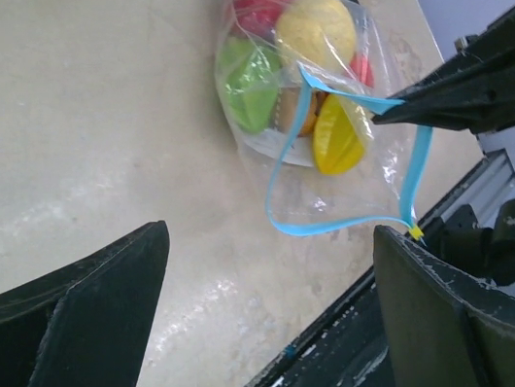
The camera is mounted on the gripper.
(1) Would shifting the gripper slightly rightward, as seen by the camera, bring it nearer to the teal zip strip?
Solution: yes
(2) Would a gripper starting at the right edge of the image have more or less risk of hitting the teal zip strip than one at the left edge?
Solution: more
